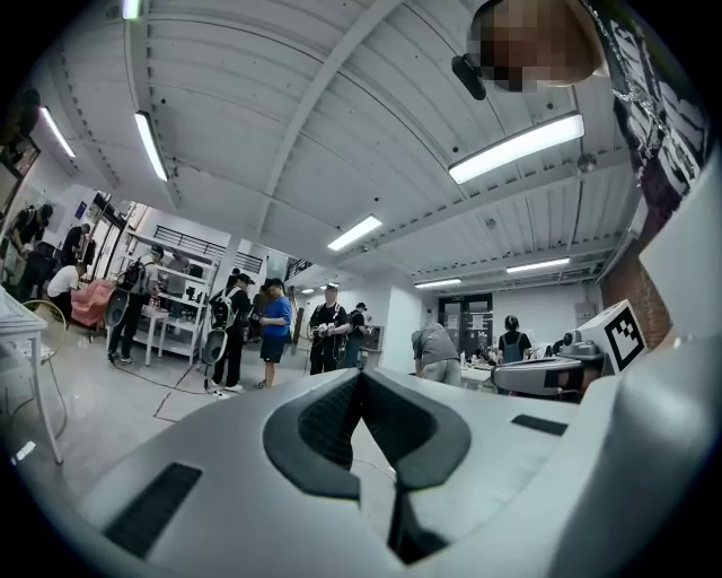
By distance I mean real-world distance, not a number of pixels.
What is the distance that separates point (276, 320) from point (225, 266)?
6.591 ft

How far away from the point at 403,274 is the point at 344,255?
1737mm

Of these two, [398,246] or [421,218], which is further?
[398,246]

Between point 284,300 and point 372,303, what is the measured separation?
2.67 m

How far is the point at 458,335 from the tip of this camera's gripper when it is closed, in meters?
5.88

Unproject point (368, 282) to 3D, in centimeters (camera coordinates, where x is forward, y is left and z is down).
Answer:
(493.0, -29.0, -10.8)

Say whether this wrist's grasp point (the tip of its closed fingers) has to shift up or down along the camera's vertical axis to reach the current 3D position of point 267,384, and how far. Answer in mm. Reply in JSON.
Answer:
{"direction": "down", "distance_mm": 1309}

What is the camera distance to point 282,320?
2.17 m

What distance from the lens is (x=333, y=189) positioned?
2107mm

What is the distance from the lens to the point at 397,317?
14.033 feet

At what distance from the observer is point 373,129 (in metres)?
1.25

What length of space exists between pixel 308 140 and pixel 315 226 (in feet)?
5.70

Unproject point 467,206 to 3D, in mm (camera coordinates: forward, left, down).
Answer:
(1812, -1378, -1017)

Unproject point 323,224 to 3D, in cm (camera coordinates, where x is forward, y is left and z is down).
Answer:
(284.1, 61.5, -109.4)

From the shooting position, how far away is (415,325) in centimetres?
467.9

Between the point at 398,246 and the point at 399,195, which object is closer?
the point at 399,195

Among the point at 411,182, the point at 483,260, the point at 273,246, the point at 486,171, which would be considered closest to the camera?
the point at 486,171

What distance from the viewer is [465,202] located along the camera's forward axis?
183.3cm

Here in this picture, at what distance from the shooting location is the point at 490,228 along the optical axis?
2161 mm

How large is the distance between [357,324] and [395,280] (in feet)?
5.31

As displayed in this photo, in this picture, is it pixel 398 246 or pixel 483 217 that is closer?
pixel 483 217

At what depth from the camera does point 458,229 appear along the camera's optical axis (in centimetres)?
247.0

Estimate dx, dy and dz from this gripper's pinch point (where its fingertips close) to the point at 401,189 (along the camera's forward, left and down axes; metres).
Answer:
(1.821, -0.528, -1.279)

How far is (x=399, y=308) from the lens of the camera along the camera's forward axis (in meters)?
4.36

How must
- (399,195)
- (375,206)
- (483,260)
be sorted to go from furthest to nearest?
(483,260), (375,206), (399,195)

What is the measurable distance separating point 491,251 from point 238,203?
4.87 metres

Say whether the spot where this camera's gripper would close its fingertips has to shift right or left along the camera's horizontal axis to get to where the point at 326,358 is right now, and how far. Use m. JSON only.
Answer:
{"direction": "left", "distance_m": 0.417}
